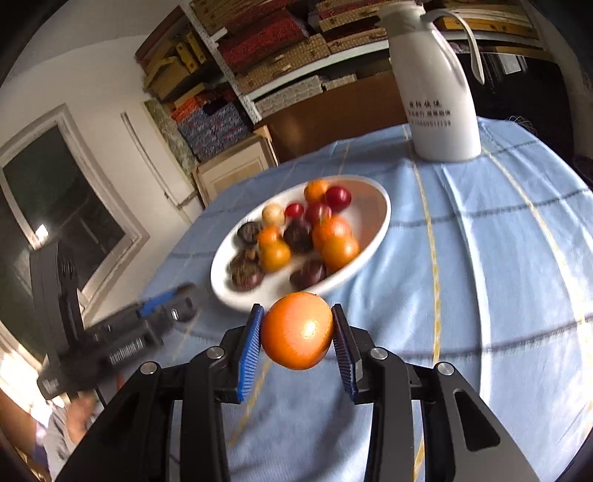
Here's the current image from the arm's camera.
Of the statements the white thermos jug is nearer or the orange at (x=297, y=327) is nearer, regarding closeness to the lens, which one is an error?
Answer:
the white thermos jug is nearer
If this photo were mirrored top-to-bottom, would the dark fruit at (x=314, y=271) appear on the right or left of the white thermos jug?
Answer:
left
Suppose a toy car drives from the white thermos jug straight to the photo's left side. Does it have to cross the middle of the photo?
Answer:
yes
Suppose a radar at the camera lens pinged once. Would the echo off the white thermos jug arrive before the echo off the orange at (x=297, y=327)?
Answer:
no
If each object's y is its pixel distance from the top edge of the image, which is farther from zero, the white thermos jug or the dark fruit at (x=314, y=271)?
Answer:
the dark fruit
